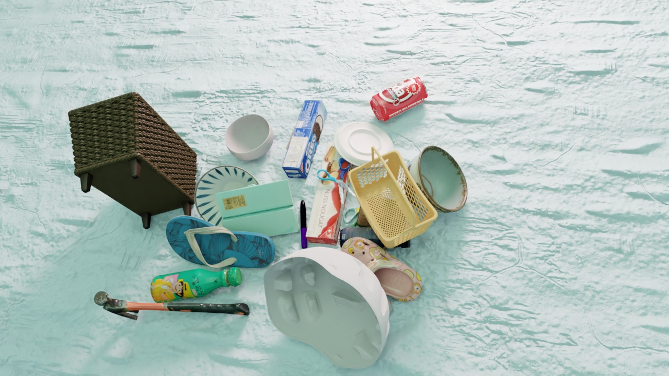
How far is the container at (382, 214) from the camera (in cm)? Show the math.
Edge pixels: (359, 210), (407, 221)
Physical size parallel to the image plane ~ 11.3 cm
Apparent size = sqrt((407 - 359)**2 + (221 - 210)**2) = 49 px
Focal length ~ 480 px
Distance from the camera = focal length * physical size / apparent size = 480 * 11.3 / 49 = 110.7 cm
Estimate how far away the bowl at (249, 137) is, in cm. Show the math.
Edge pixels: (224, 137), (273, 137)
Physical size parallel to the image plane ~ 13.5 cm
Apparent size = 273 - 224 = 49 px
Distance from the camera = focal length * physical size / apparent size = 480 * 13.5 / 49 = 132.2 cm
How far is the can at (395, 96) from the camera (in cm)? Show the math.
Edge pixels: (373, 111), (424, 85)
Physical size parallel to the image plane ~ 15.4 cm
Apparent size = sqrt((424 - 373)**2 + (111 - 85)**2) = 57 px
Distance from the camera = focal length * physical size / apparent size = 480 * 15.4 / 57 = 129.7 cm
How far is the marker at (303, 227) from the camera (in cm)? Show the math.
Edge pixels: (302, 200), (304, 248)
Physical size parallel to the image plane ~ 11.9 cm
Apparent size = sqrt((304 - 302)**2 + (248 - 200)**2) = 48 px
Distance from the camera = focal length * physical size / apparent size = 480 * 11.9 / 48 = 119.0 cm
